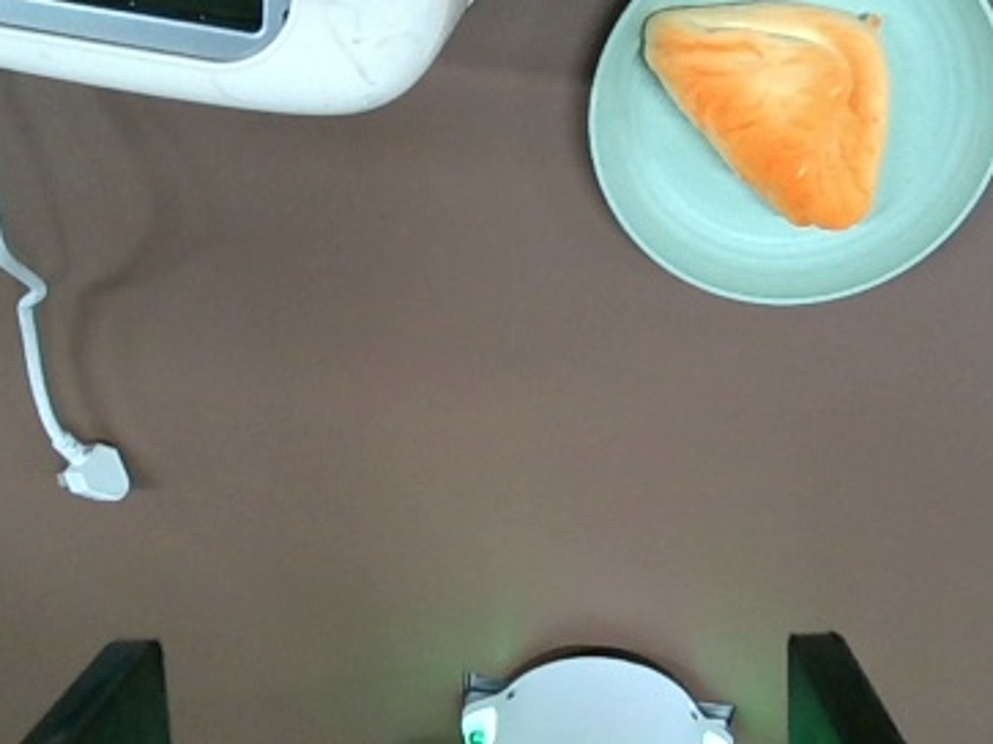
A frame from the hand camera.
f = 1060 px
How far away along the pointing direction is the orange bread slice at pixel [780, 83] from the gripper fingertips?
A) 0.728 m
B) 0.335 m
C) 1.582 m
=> B
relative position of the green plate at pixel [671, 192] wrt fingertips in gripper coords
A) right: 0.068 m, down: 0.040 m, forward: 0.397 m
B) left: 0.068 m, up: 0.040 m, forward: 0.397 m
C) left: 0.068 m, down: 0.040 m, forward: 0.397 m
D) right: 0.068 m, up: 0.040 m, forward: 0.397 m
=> D
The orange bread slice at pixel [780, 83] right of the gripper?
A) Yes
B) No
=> A
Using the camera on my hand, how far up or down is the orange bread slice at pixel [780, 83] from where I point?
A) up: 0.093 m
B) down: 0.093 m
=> A
